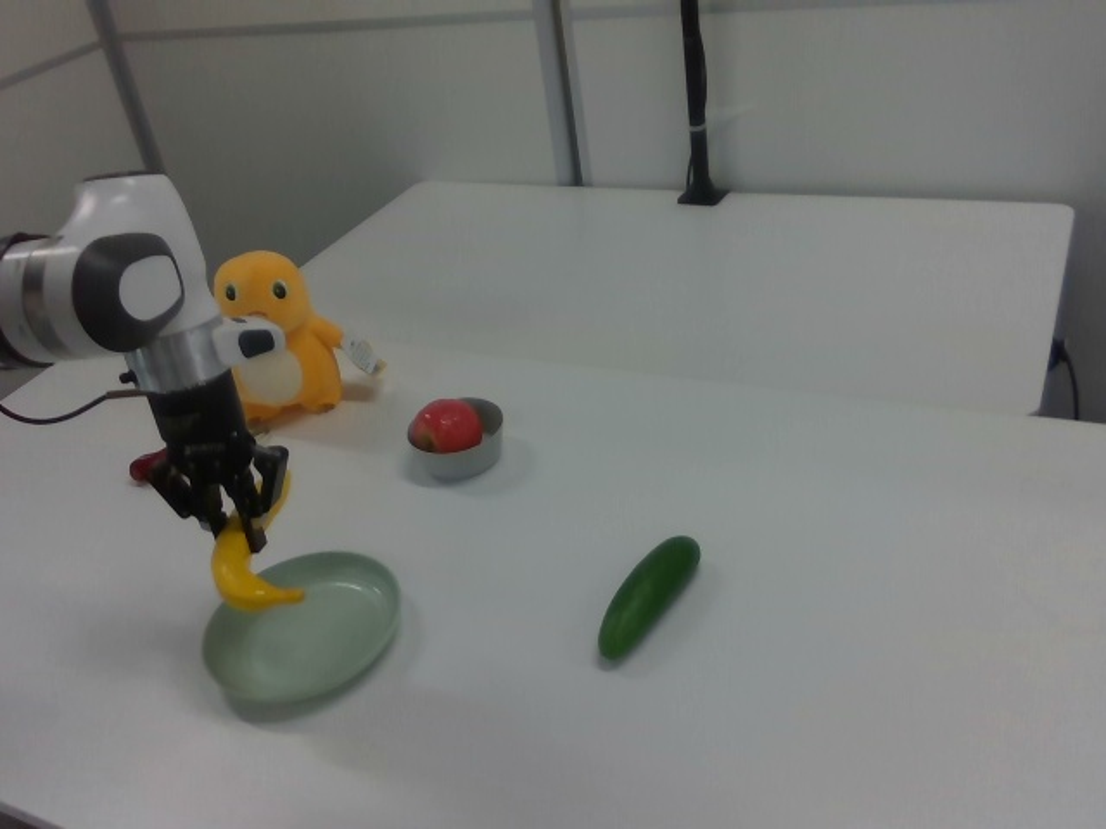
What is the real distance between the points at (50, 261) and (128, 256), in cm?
5.4
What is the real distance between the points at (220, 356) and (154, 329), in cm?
9.1
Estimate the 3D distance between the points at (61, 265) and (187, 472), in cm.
24.6
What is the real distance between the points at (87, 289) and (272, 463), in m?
0.239
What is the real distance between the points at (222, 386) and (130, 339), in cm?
12.9
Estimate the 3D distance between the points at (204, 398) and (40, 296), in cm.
17.4
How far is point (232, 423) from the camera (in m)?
0.938
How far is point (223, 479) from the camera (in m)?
0.958
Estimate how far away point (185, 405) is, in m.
0.910
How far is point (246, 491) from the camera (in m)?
0.973
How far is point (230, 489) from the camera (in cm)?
96.1
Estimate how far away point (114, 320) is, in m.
0.787
